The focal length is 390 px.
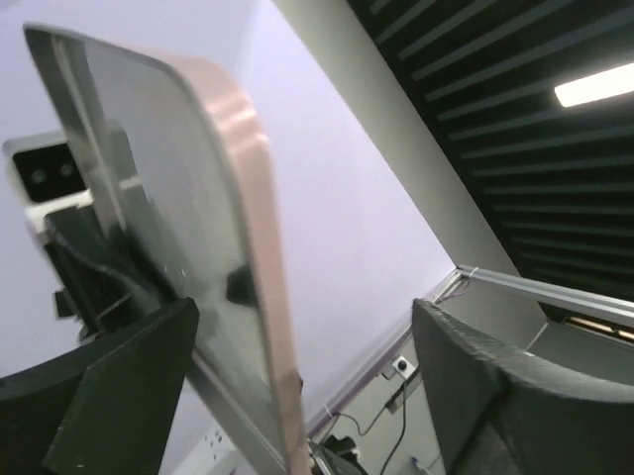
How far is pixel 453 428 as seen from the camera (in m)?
0.103

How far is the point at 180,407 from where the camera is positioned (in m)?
0.830

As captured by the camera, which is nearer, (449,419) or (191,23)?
(449,419)

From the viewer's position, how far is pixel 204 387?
18.7 cm

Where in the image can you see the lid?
(178, 237)

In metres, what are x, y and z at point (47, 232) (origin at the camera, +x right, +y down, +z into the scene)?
(-0.184, -0.006, 0.255)

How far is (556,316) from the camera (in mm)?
2507

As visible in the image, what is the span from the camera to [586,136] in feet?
5.246

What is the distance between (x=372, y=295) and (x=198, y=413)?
46.5cm

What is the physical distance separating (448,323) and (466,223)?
2431mm

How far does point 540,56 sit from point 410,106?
77.6 centimetres

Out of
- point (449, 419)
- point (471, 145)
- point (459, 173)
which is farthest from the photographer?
point (459, 173)

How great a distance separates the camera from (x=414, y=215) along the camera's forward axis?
2.995 feet

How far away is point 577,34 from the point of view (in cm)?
135.5

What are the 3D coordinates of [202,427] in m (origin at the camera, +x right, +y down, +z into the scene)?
(-0.268, 0.416, 0.849)

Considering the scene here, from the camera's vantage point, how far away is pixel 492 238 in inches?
97.61

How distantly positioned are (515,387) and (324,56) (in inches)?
83.85

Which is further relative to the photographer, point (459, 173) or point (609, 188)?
point (459, 173)
